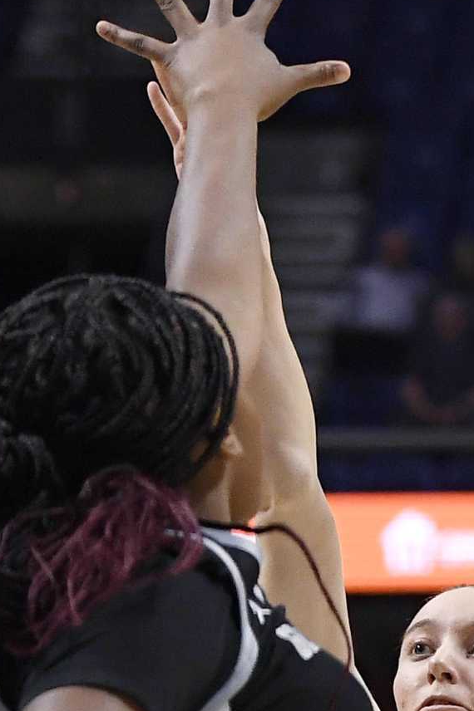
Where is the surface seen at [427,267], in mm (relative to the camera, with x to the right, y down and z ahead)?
(905, -422, 22393)

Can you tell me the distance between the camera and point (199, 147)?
13.3ft

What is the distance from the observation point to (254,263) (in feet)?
12.8

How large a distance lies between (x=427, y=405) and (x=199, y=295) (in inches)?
615

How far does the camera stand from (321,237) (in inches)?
922

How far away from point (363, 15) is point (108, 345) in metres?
22.7

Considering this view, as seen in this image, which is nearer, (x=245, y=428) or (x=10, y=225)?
(x=245, y=428)

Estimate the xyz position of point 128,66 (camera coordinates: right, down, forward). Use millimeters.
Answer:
(-559, -1493, 24281)

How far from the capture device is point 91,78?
2398cm

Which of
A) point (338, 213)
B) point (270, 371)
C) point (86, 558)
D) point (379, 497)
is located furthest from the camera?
point (338, 213)

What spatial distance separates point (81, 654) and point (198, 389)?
33 centimetres

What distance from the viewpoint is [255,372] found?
4.58 meters

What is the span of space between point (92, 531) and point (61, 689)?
0.53 ft

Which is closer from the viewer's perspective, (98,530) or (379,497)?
(98,530)

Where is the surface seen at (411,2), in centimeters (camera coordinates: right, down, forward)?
(96, -195, 2598)

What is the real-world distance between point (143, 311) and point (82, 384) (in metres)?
0.14

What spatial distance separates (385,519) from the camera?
16718 mm

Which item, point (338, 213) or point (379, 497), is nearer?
point (379, 497)

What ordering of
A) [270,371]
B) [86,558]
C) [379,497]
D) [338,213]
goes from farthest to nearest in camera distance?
[338,213] > [379,497] > [270,371] > [86,558]

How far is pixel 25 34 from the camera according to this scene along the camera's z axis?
1013 inches

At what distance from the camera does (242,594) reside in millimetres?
3328

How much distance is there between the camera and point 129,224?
79.3 feet

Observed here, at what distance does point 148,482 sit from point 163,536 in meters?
0.06
